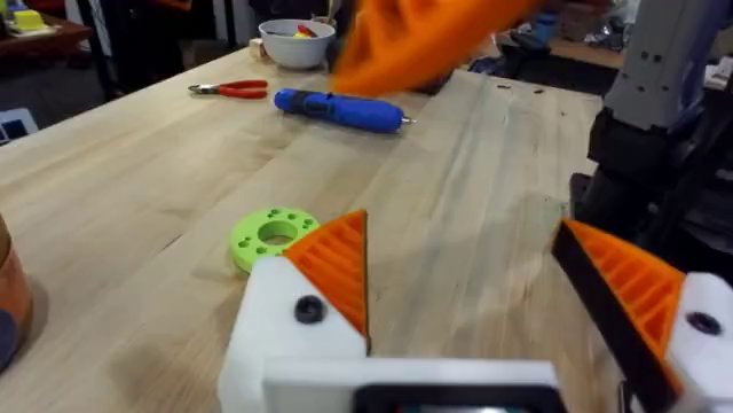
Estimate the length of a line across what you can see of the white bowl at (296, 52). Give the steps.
Real span ≈ 12.4 cm
Edge pixels: (263, 44), (328, 44)
Span in the image = 328 − 263 = 65 px
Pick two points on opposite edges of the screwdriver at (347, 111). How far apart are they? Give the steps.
Real span ≈ 22.6 cm
Edge pixels: (274, 99), (413, 122)
Span in the image = √((413 − 274)² + (122 − 99)²) = 141 px
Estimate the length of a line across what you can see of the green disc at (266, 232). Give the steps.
Real span ≈ 8.5 cm
Edge pixels: (231, 253), (304, 211)
Span in the image = √((304 − 231)² + (253 − 211)²) = 84 px
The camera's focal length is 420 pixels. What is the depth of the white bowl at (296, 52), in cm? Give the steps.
Distance from the camera = focal length × real span ÷ span in the image = 420 × 12.4 ÷ 65 = 80.1 cm
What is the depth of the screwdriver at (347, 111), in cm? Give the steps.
Distance from the camera = focal length × real span ÷ span in the image = 420 × 22.6 ÷ 141 = 67.3 cm
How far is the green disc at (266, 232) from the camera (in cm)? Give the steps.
Distance from the camera = focal length × real span ÷ span in the image = 420 × 8.5 ÷ 84 = 42.5 cm
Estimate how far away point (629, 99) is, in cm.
38.7
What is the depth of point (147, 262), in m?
0.389
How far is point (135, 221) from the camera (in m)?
0.433
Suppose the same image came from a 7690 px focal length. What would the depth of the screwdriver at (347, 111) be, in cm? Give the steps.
Distance from the camera = focal length × real span ÷ span in the image = 7690 × 22.6 ÷ 141 = 1232.6 cm
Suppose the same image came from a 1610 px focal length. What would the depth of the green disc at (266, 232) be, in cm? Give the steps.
Distance from the camera = focal length × real span ÷ span in the image = 1610 × 8.5 ÷ 84 = 162.9 cm
